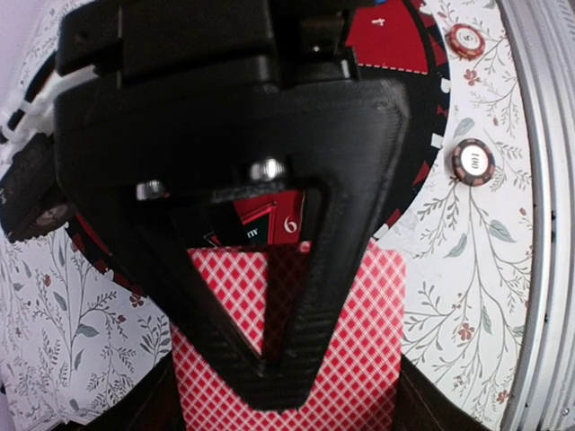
<question>The surface at (541, 189) is how far from the camera in cm?</question>
<answer>Approx. 22.0 cm.</answer>
<question>The surface at (393, 312) — depth in cm?</question>
<answer>Approx. 7.2 cm.</answer>
<question>Can you measure the surface at (541, 189) to the surface at (21, 213) in cm?</question>
<answer>Approx. 36.7 cm.</answer>
<question>Depth estimate for the surface at (435, 180), please. I need it in cm.</question>
<answer>Approx. 23.8 cm.</answer>
<question>Work out how far the surface at (21, 213) is from the camera's viewpoint. I need it in cm.</question>
<answer>Approx. 8.4 cm.</answer>
<question>is the surface at (514, 224) further away than 50 cm from cam
Reply YES or NO.</question>
<answer>NO.</answer>
<question>does the surface at (333, 65) exceed 3.5 cm in distance from the camera
Reply YES or NO.</question>
<answer>YES.</answer>
